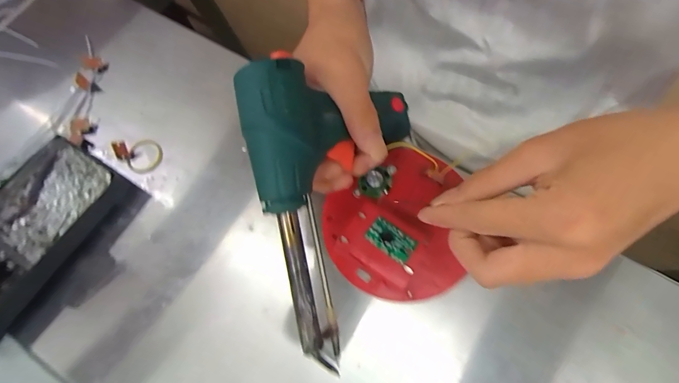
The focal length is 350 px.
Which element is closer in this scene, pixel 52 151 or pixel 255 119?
pixel 255 119

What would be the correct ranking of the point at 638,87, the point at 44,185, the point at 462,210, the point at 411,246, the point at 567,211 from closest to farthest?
1. the point at 567,211
2. the point at 462,210
3. the point at 411,246
4. the point at 44,185
5. the point at 638,87

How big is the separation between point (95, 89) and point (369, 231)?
301mm

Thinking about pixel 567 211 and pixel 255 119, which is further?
pixel 255 119

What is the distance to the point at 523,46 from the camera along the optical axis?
0.296 meters

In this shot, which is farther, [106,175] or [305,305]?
[106,175]

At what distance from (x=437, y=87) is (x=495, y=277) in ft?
0.786

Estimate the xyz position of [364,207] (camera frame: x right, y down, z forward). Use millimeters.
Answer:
(20, 12, 270)

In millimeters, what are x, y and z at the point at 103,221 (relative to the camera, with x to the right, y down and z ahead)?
(-197, 25, 290)

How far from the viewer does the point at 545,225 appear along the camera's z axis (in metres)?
0.161

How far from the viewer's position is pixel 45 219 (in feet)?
0.915

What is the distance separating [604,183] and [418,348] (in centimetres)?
128.4

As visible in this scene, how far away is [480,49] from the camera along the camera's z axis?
320mm

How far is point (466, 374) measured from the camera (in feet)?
4.006

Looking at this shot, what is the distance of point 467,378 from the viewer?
1212mm

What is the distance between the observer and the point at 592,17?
0.245 m

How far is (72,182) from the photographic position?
287 mm

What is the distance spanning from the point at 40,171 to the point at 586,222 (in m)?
0.386

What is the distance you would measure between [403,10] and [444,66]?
70 millimetres

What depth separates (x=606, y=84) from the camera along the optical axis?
0.330m

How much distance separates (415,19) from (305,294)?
292 millimetres

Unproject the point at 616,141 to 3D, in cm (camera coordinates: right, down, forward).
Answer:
(13.4, -2.4, 16.7)

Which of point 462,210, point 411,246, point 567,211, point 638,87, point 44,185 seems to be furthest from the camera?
point 638,87
